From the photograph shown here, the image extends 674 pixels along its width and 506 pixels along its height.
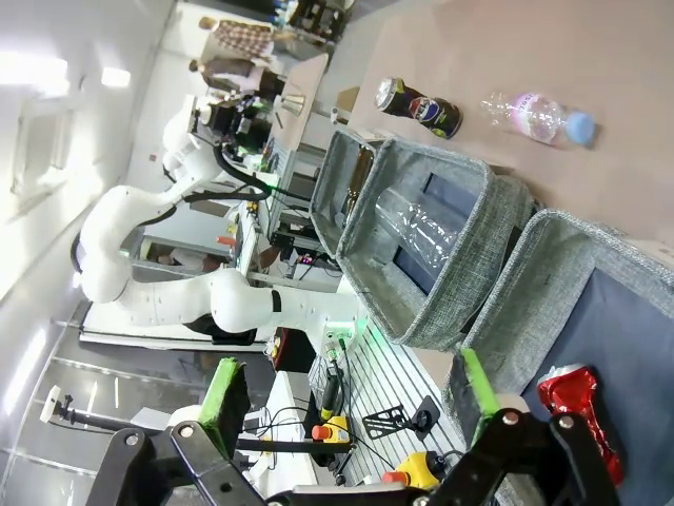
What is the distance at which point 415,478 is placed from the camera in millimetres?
600

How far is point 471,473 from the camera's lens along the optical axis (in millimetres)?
77

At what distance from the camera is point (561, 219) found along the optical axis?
0.280 m

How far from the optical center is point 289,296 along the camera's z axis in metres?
1.017

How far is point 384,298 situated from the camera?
53.9 centimetres

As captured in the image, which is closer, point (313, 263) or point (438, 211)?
point (438, 211)

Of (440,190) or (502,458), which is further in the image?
(440,190)

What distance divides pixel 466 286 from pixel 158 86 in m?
5.345

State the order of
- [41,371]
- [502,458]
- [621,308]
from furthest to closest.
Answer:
1. [41,371]
2. [621,308]
3. [502,458]

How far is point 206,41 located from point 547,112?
15.766ft

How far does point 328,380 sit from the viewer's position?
102.6cm

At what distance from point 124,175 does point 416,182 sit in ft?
16.913

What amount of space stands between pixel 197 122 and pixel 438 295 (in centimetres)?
65.3

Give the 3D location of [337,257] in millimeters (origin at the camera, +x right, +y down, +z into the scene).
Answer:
(0, -4, 631)

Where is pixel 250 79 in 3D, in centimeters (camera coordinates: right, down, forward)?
(-110.1, -227.0, 435.8)

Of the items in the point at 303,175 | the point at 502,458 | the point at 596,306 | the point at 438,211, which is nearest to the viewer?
the point at 502,458

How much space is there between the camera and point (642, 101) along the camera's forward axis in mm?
268

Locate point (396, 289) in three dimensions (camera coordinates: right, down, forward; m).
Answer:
(0.090, 0.044, 0.582)

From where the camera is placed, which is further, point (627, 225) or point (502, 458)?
point (627, 225)

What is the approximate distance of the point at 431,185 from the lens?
589 mm

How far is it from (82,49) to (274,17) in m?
2.632

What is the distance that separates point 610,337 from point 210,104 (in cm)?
81.8

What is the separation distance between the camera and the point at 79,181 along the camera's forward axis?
3308 mm
